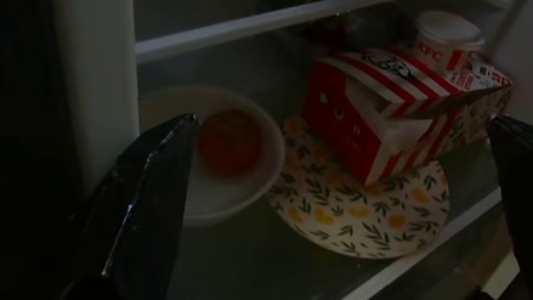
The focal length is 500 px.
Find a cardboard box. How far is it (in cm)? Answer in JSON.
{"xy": [389, 114], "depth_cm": 34.9}
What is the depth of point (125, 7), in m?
0.09
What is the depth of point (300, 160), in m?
0.40
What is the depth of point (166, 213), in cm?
8.8
